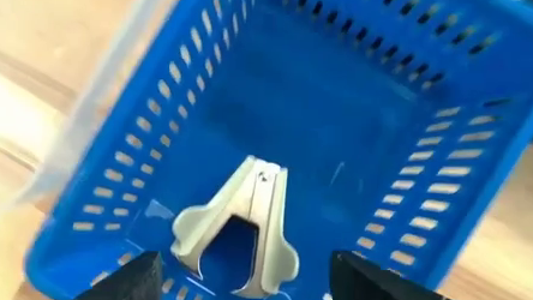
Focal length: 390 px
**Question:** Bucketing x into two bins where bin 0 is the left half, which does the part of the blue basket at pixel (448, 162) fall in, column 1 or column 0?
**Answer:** column 1

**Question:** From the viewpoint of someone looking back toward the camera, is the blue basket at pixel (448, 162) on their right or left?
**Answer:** left

